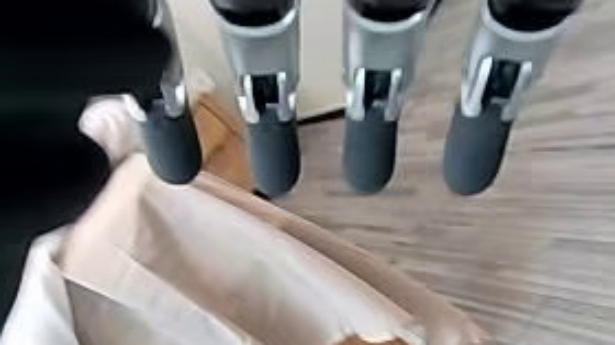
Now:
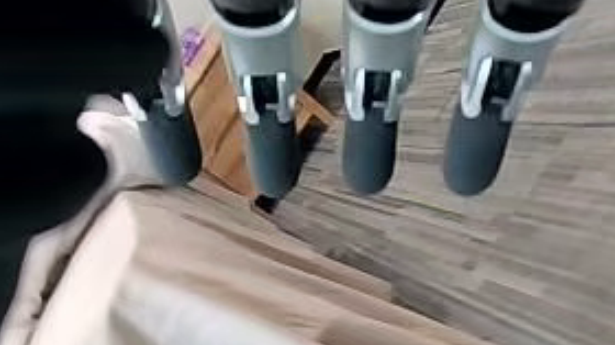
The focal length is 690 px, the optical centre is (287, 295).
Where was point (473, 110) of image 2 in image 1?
on the gripper
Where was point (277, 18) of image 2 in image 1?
on the gripper
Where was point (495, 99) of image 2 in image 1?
on the gripper
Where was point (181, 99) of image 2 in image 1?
on the gripper
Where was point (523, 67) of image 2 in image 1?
on the gripper
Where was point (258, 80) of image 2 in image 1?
on the gripper
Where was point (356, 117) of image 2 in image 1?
on the gripper
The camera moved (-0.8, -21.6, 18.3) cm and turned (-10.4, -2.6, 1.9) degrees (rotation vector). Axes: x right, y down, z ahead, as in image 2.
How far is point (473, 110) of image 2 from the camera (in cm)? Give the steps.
Match in image 1: it moves with the camera, so can't triangulate
Depth by eye ≈ 14.0 cm
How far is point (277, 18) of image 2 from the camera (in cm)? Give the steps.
Match in image 1: it moves with the camera, so can't triangulate
Depth by eye ≈ 13.8 cm
